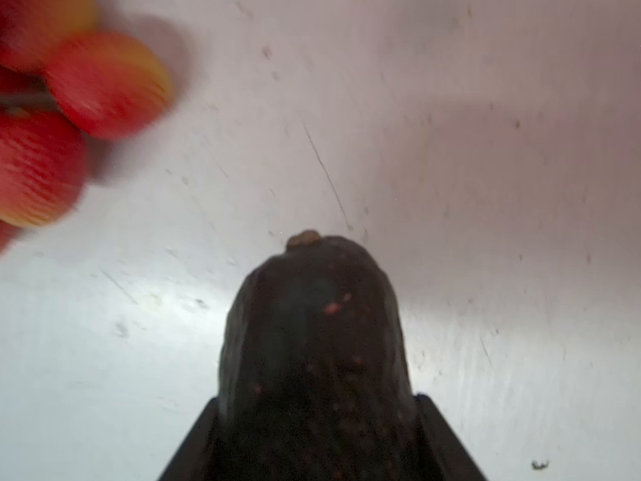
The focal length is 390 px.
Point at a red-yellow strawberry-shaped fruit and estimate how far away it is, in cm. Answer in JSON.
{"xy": [106, 76], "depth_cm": 12.9}
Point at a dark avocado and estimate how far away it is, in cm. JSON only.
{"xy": [318, 462], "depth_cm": 6.4}
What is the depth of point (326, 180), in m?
0.16
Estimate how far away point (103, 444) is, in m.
0.18
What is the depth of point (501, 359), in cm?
16.2
